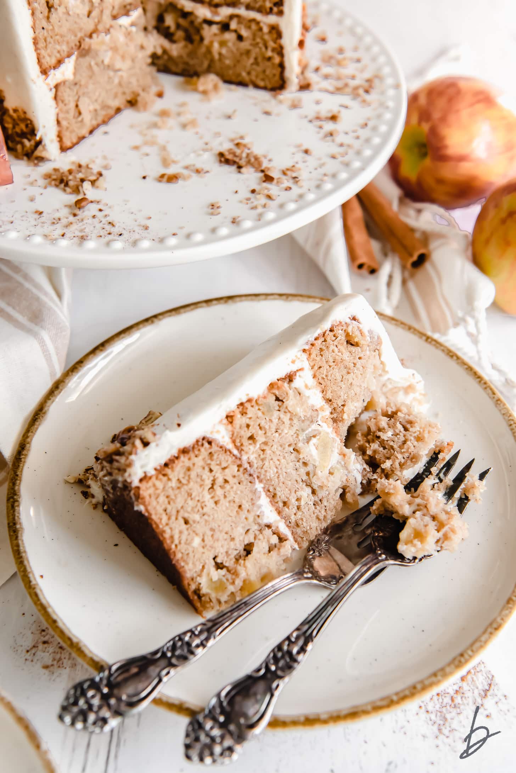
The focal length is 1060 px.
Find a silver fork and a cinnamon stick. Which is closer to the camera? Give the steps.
Silver fork: pixel (191, 643), depth ~ 32.5 cm
Cinnamon stick: pixel (393, 227), depth ~ 51.3 cm
Depths: 32.5 < 51.3
Closer: silver fork
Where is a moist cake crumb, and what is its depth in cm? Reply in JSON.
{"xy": [425, 515], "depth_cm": 36.2}
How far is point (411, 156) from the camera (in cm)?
53.9
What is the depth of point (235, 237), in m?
0.397
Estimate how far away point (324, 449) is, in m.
0.377
